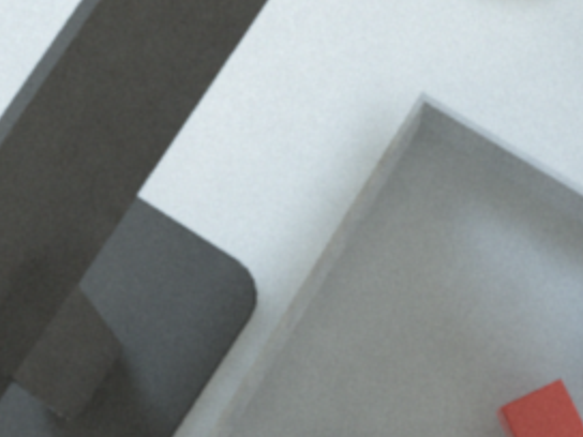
closest to lens, the cube seen at (543, 425) or the monitor seen at (7, 288):
The monitor.
the surface at (329, 356) depth:
4.5 feet.
measured distance the cube seen at (543, 425) to the monitor seen at (7, 288):
1.2 feet.
